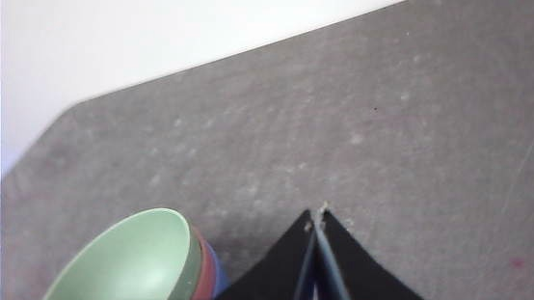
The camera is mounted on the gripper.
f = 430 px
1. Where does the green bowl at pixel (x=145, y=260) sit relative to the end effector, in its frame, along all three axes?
Looks like 16.7cm left, 19.6cm down and 23.9cm forward.
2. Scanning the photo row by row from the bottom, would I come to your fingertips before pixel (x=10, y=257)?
No.
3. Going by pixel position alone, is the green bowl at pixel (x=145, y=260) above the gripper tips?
No.
